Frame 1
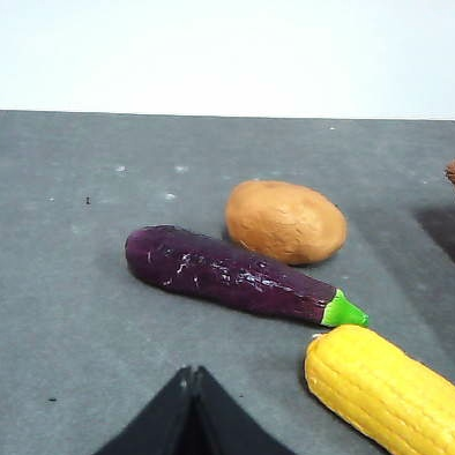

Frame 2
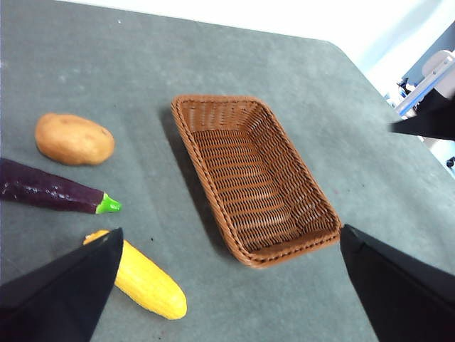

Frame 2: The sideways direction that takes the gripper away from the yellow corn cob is right.
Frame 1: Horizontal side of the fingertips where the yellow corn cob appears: right
